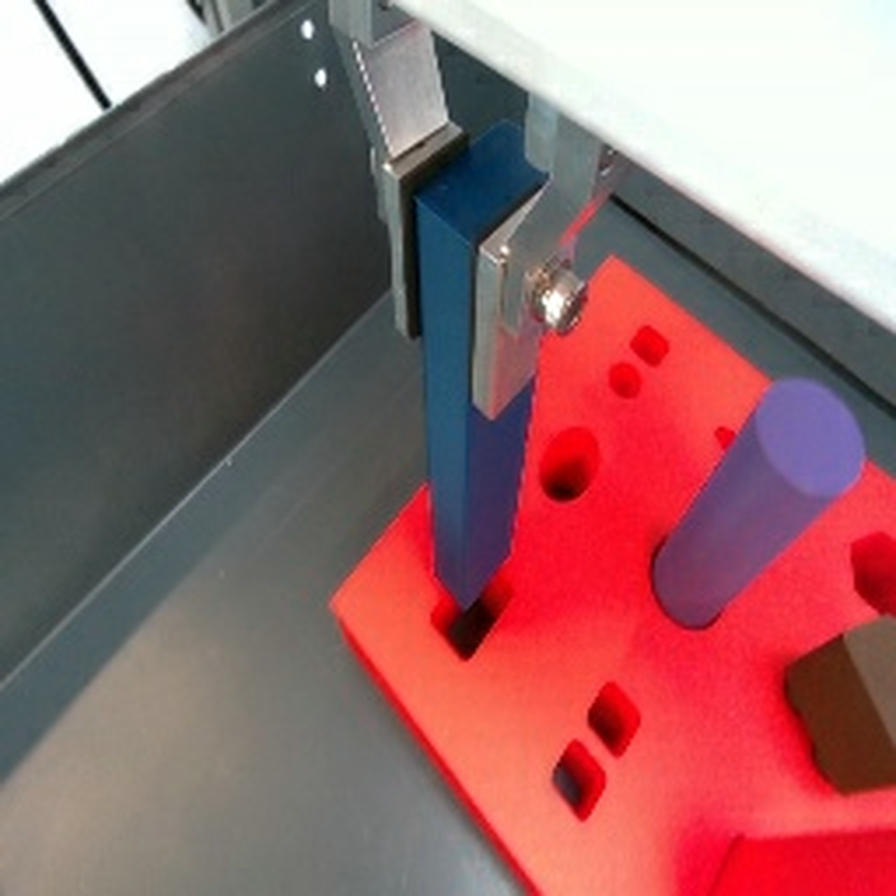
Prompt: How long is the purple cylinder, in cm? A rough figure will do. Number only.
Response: 10

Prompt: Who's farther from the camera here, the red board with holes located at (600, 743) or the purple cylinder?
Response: red board with holes

